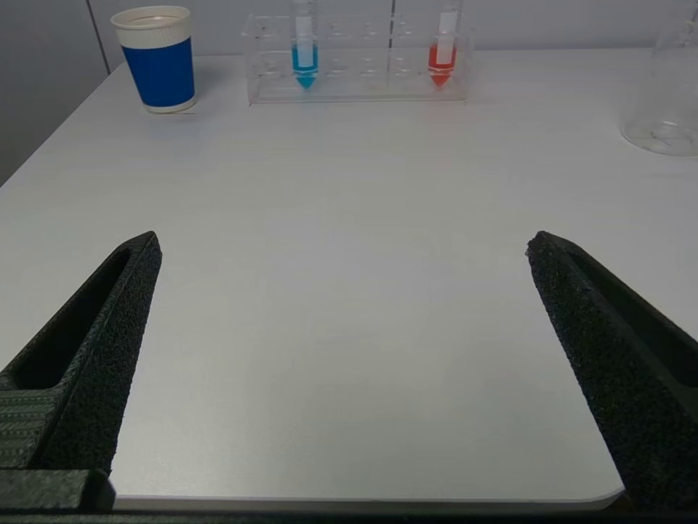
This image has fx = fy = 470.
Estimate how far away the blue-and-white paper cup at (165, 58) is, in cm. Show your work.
Real span ≈ 6.5 cm
Edges: (127, 61), (192, 57)
Span in pixels = √((192 - 127)² + (61 - 57)²) = 65 px
Depth = focal length × real span / span in pixels = 470 × 6.5 / 65 = 47.0 cm
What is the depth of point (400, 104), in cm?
50.8
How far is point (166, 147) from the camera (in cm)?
44.9
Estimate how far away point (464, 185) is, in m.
0.383
